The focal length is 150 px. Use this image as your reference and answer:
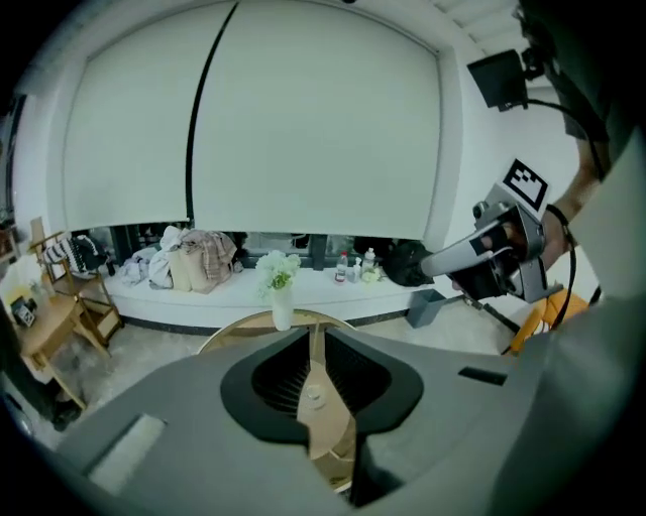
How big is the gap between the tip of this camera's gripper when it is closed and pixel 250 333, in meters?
0.586

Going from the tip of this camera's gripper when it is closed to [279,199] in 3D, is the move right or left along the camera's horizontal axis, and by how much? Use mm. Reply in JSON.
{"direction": "left", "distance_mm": 263}

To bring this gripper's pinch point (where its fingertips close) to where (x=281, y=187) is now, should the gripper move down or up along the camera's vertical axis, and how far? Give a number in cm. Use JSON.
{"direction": "up", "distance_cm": 46.0}

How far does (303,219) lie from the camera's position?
94.1cm

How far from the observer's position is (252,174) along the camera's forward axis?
776 mm

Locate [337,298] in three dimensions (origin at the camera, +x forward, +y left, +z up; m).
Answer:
(0.974, -0.104, -0.279)

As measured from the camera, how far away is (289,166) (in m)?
0.805

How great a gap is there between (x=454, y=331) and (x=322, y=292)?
1310 mm

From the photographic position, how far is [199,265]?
0.673 metres

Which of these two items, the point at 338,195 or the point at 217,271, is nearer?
the point at 217,271

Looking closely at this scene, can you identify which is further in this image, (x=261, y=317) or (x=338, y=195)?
(x=338, y=195)

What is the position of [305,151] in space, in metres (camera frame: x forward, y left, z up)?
(0.791, 0.096, 0.618)

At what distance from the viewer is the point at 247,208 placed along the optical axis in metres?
0.839

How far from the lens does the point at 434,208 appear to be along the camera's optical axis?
3.657 ft

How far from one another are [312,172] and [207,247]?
0.735 m

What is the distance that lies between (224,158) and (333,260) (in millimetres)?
1036

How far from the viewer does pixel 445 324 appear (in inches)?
45.15

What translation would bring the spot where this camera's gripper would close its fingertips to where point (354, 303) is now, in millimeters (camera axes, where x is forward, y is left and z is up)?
(926, -226, -283)

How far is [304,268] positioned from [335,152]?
2.740 feet

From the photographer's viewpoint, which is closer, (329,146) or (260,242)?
(329,146)

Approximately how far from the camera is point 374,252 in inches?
50.52

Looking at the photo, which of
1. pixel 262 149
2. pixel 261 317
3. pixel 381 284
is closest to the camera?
pixel 261 317

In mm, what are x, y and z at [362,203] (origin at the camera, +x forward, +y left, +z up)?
(985, -280, 364)

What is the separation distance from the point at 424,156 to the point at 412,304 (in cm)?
124.3

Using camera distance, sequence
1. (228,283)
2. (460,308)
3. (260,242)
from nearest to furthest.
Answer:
(228,283) → (260,242) → (460,308)

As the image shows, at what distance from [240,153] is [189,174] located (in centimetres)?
34.4

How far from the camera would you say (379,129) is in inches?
32.09
